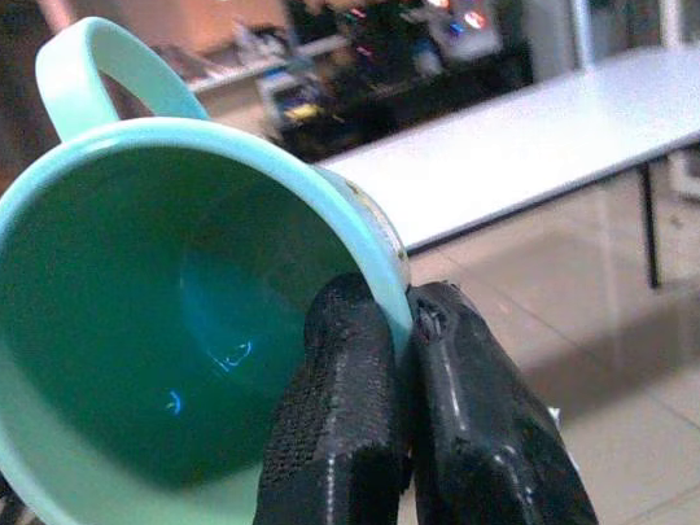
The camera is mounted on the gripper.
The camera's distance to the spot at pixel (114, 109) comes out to 9.4 centimetres.
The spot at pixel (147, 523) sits 9.5 centimetres from the camera.
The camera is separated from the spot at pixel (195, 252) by 14.4 centimetres.
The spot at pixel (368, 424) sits 5.9 centimetres from the camera.
